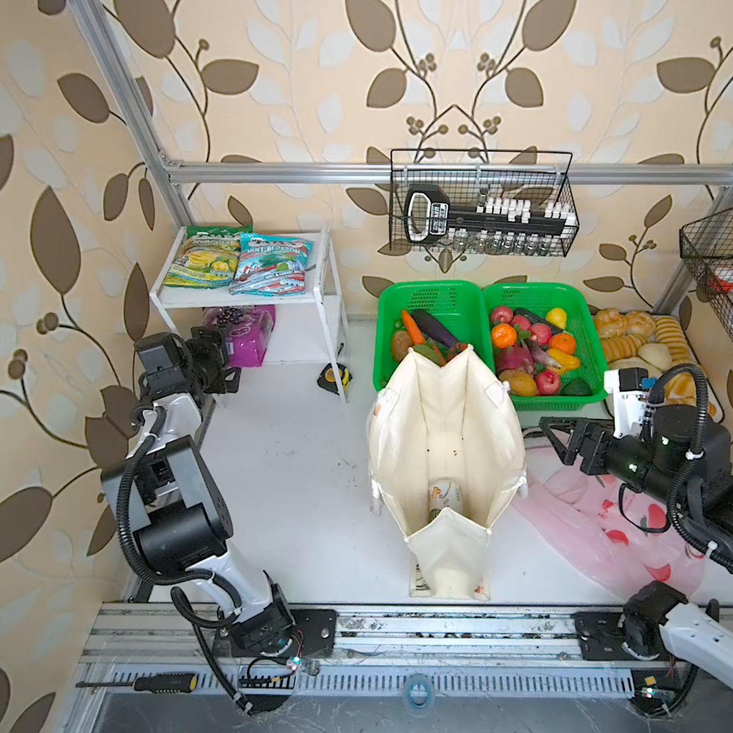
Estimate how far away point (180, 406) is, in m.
0.623
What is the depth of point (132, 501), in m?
0.466
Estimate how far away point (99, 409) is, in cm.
78.4
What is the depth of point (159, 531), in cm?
46.9
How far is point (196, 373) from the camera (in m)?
0.767
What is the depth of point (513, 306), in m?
1.201
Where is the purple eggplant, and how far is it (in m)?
(428, 322), 1.160 m
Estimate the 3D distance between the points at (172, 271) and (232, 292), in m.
0.139
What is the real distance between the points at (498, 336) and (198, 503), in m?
0.757
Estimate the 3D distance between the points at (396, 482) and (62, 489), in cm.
52.1
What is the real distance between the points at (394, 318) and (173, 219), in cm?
55.4
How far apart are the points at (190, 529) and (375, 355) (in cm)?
59.9
